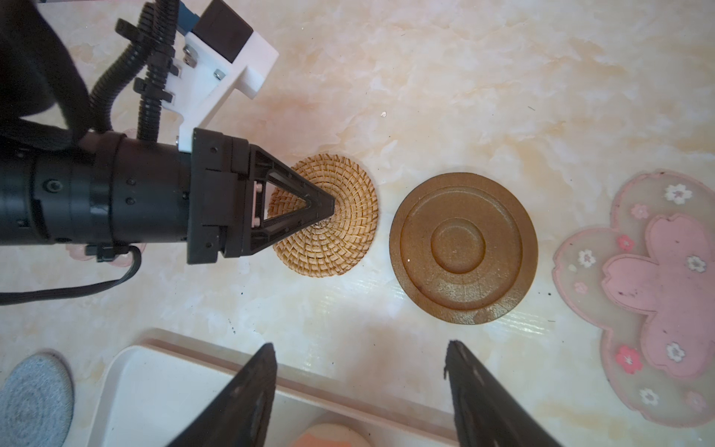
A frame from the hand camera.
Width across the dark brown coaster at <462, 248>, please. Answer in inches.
about 4.3 in
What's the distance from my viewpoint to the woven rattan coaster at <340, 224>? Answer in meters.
about 0.223 m
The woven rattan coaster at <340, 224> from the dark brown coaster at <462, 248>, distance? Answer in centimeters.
about 10.3 cm
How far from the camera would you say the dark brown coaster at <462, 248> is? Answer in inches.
about 7.8 in
